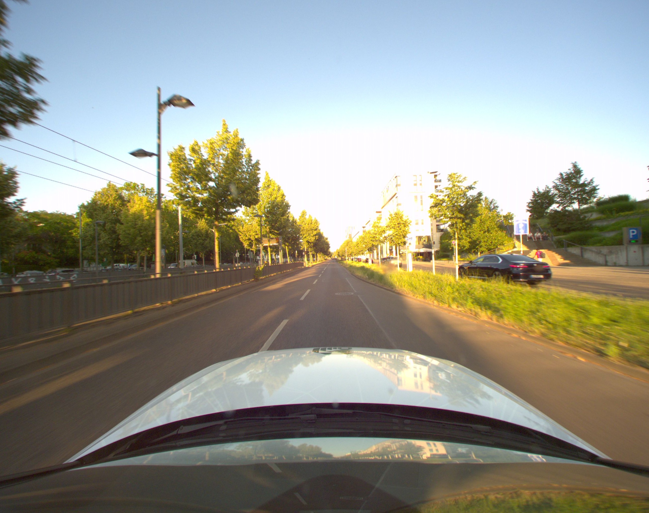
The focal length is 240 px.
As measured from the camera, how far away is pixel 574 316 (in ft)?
15.6

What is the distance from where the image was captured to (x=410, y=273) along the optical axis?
17640 millimetres

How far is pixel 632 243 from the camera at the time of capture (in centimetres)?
1879

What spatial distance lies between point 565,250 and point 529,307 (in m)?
25.6

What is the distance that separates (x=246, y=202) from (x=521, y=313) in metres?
10.9

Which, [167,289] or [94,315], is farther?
[167,289]

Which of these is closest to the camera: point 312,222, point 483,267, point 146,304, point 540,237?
point 146,304

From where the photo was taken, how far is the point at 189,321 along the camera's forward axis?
6107mm

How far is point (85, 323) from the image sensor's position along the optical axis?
5000 millimetres

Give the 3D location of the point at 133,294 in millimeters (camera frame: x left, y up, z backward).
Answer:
(4888, -976, -6083)

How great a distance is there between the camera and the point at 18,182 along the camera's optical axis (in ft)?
40.8

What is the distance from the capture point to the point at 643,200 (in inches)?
964

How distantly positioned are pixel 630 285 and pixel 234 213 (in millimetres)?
18457

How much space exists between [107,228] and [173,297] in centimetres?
3180

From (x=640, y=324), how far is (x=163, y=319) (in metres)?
9.77

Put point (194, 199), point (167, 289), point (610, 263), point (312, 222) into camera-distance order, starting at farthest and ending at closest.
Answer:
point (312, 222) → point (610, 263) → point (194, 199) → point (167, 289)

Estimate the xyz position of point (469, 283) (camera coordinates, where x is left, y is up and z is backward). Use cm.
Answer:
(-573, -116, -994)

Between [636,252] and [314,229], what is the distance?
41422 millimetres

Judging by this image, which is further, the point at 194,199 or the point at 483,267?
the point at 483,267

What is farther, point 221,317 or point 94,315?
point 221,317

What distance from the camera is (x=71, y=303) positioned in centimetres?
460

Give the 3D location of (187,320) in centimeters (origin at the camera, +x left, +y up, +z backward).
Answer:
(363, -165, -624)

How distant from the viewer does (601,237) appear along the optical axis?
70.5 feet
